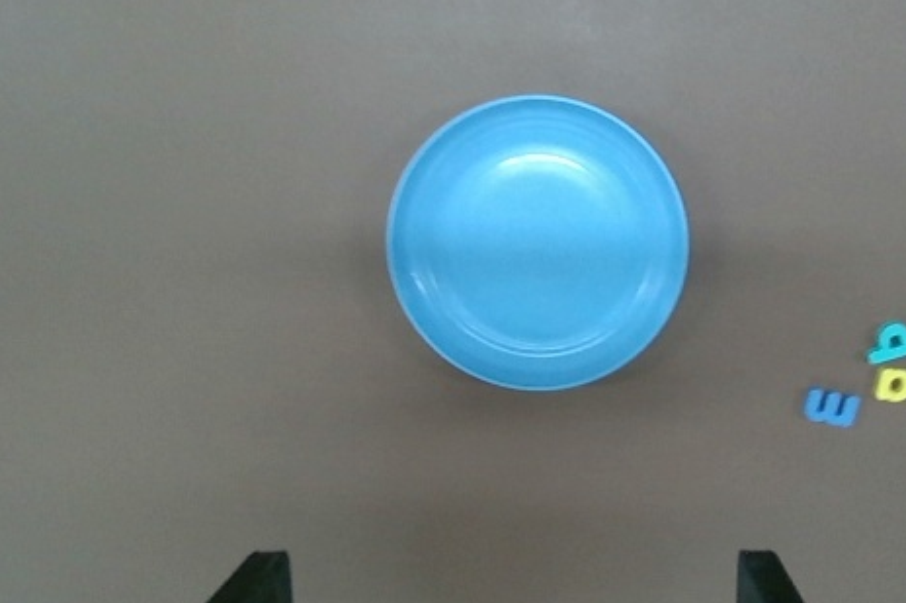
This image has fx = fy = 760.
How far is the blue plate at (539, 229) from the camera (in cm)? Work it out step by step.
Physical size ≈ 19.6 cm
Edge pixels: (387, 242), (686, 242)
Size in the image = 686 − 387 = 299 px
Distance from the camera = focal length × physical size / size in the image = 760 × 19.6 / 299 = 49.8 cm
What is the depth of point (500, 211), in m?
0.511
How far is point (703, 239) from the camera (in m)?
0.521
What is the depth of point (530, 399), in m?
0.546
